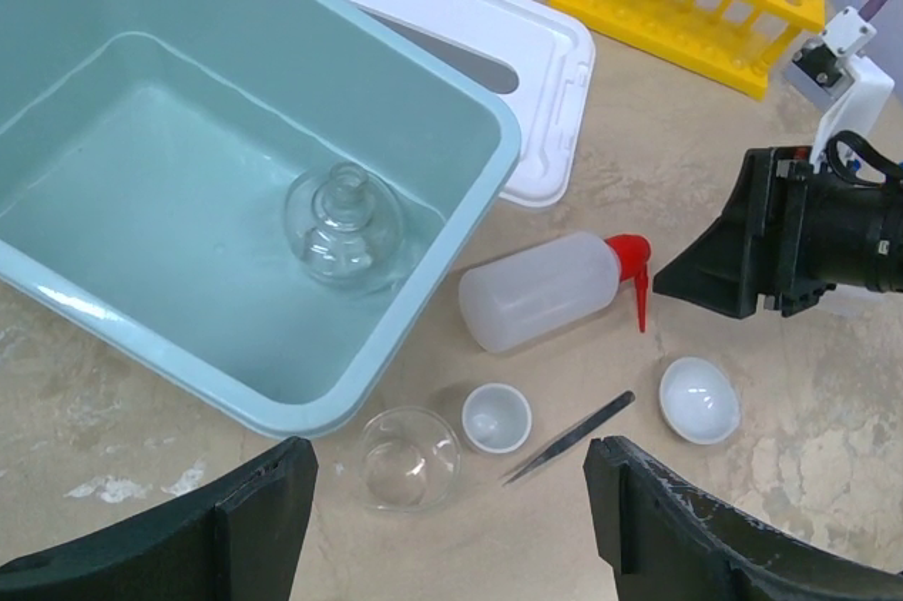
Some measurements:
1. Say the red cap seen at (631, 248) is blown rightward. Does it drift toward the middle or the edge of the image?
the edge
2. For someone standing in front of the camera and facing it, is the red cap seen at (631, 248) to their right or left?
left
